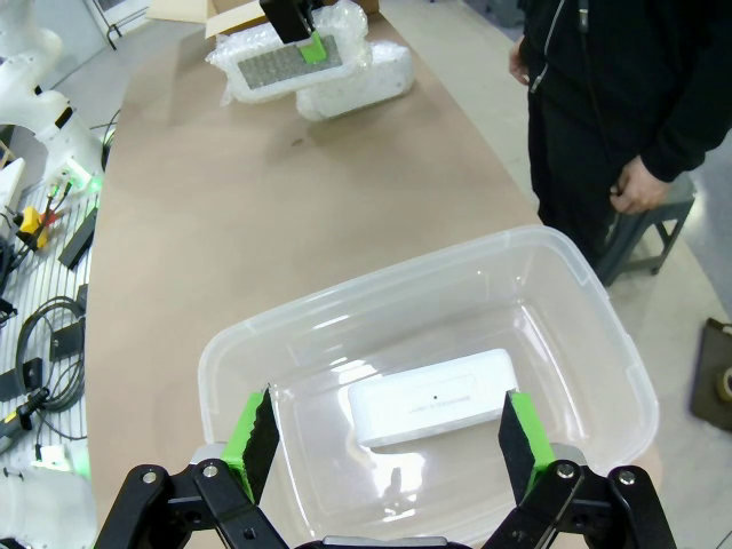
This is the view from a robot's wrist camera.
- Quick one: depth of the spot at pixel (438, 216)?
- Roughly 47.0cm from the viewpoint.
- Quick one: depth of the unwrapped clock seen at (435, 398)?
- Roughly 30.4cm from the viewpoint.
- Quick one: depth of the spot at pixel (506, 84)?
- Roughly 188.2cm from the viewpoint.
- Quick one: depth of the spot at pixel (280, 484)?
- Roughly 35.1cm from the viewpoint.
